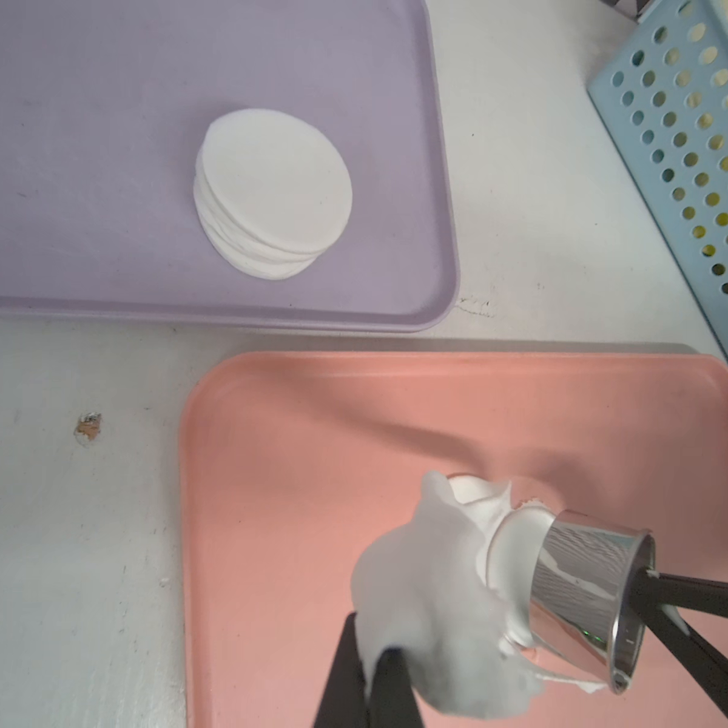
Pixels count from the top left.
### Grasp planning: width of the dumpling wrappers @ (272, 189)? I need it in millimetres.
approximately 71 millimeters

